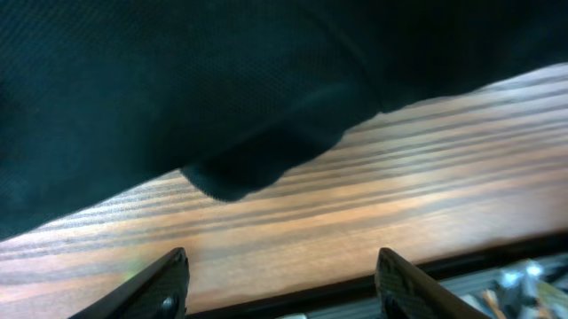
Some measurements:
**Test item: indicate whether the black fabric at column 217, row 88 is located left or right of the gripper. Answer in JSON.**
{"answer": "left"}

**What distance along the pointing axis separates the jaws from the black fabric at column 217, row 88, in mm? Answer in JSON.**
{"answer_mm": 23}

